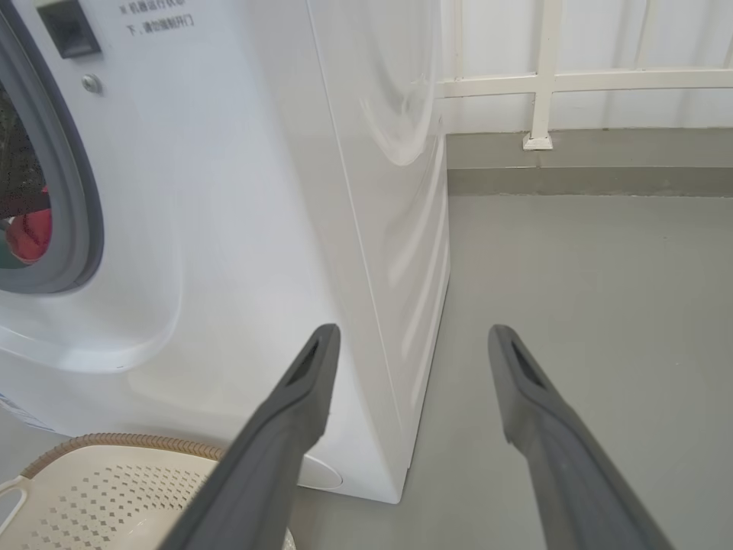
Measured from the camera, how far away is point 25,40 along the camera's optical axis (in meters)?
0.173

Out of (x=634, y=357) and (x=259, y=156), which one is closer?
(x=259, y=156)

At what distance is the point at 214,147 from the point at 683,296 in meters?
0.689

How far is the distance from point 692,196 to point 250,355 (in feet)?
3.049

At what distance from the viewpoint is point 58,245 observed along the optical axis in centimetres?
26.4

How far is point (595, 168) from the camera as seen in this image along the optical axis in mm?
775

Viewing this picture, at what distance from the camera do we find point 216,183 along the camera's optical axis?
169 millimetres

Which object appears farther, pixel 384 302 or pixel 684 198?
pixel 684 198

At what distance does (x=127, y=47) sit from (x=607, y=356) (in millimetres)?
588

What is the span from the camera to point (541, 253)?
26.79 inches

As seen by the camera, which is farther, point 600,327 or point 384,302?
point 600,327

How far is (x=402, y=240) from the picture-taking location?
12.79 inches

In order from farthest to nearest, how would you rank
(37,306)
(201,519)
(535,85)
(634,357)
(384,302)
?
(535,85) > (634,357) > (37,306) > (384,302) > (201,519)

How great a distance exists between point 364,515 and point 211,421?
201 millimetres

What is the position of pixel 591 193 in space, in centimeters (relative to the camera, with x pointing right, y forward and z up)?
(50.8, 79.8, 18.4)

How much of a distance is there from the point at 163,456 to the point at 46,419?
267mm

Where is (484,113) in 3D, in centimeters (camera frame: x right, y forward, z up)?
(30.1, 92.5, 41.3)

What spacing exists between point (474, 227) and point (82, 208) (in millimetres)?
682

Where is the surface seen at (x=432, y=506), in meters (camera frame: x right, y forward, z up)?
(0.072, 0.402, -0.254)

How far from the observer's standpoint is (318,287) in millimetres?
196

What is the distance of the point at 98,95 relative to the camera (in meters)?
0.177

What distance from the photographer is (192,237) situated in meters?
0.196

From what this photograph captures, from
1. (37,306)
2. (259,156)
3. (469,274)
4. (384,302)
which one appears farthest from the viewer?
(469,274)
